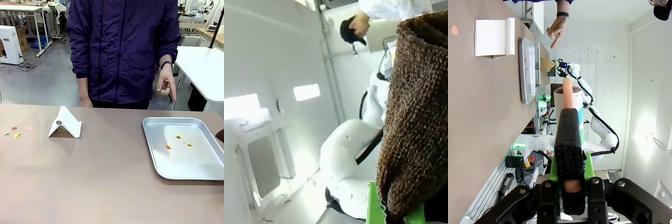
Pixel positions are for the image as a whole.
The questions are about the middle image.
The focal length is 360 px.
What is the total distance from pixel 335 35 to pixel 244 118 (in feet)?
10.738

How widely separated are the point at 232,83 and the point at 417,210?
10.125 ft

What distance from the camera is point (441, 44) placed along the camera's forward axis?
121 millimetres

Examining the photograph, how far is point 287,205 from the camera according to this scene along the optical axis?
3.482m

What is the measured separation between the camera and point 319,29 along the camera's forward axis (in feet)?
19.394

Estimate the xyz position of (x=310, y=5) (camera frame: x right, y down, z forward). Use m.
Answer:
(-0.409, -1.702, 5.624)

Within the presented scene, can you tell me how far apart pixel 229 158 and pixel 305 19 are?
3189 millimetres

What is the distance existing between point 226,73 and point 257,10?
116.7 centimetres

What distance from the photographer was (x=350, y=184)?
1.028m

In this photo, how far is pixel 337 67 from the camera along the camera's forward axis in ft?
19.650

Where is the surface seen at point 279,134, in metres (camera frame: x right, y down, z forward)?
(-0.583, 0.238, 3.703)

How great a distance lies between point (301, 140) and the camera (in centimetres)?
419.0

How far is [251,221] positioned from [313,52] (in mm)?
3147

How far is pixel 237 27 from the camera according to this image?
3.298 m

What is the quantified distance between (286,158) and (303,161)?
17.54 inches

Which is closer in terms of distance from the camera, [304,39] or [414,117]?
[414,117]

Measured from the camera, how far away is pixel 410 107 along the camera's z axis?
11.8 cm

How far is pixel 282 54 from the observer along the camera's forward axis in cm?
425.5

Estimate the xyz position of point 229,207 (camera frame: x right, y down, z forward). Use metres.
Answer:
(-0.799, 0.727, 2.602)
